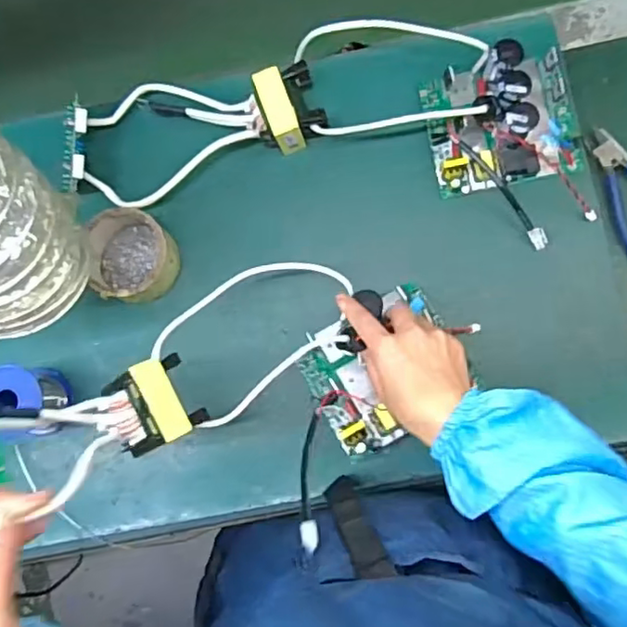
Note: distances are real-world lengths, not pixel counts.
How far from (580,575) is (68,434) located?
1.571 feet

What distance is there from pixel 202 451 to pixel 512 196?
384 mm

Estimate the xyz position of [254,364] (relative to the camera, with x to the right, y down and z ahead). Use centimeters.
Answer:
(-5.7, 4.9, 59.8)

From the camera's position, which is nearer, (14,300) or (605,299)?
(14,300)

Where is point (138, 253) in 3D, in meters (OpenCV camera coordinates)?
(-0.174, -0.059, 0.615)

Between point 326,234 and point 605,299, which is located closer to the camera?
point 605,299

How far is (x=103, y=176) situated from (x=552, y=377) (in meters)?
0.48

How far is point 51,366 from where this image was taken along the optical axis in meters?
0.61

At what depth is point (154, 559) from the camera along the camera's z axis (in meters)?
1.46

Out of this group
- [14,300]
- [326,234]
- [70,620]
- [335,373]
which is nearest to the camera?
[14,300]

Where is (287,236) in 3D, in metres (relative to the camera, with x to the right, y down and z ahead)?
(-0.027, -0.078, 0.634)

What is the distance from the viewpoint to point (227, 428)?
597 millimetres

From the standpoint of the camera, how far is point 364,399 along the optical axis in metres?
0.56

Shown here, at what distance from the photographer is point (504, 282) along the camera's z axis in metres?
0.60

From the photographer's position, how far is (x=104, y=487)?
0.59 meters

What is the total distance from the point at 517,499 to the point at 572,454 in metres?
0.05

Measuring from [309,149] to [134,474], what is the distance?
359mm

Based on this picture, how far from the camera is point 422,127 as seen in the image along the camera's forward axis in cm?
60.7

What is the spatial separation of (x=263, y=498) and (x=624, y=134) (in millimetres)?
492

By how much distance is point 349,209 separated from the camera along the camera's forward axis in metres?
0.62

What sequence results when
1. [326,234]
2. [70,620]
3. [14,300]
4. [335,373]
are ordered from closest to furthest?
1. [14,300]
2. [335,373]
3. [326,234]
4. [70,620]

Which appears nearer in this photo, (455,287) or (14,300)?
(14,300)

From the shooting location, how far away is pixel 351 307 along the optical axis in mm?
520
